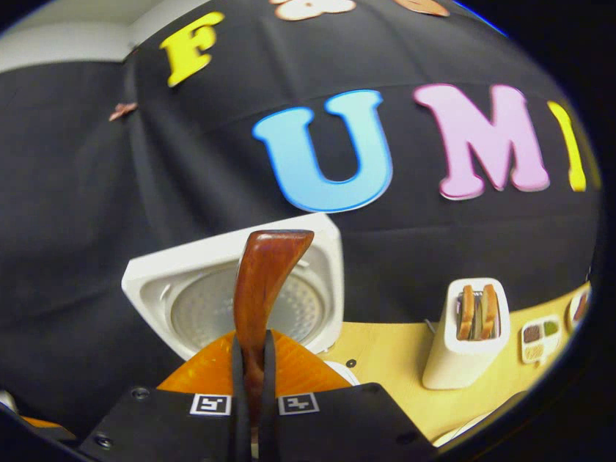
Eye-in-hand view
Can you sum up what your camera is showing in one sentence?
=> My gripper is holding a brown, wooden-looking object in front of a black cloth decorated with colourful letters, with a white toaster holding bread and some other items on a light wooden surface nearby.
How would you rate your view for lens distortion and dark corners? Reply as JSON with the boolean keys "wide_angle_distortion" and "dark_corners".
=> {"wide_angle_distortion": true, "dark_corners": true}
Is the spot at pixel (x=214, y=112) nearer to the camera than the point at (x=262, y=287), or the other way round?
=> the point at (x=262, y=287)
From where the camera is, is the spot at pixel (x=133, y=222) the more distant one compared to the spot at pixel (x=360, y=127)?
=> yes
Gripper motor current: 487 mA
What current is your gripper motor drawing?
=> My gripper motor is drawing 487 mA.
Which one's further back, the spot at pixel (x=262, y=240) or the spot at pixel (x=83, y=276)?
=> the spot at pixel (x=83, y=276)
